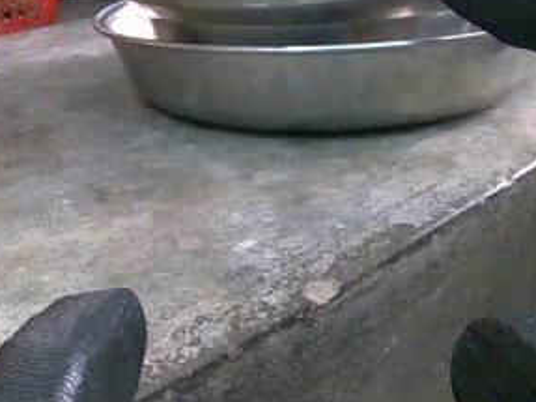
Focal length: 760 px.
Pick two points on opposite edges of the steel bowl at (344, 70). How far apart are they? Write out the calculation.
Physical span ≈ 14.2 cm
Edge pixels: (126, 66), (528, 75)
Span in pixels = sqrt((528 - 126)^2 + (75 - 66)^2) = 402 px
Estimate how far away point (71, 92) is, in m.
0.33
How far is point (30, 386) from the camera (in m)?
0.07
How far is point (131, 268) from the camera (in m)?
0.18
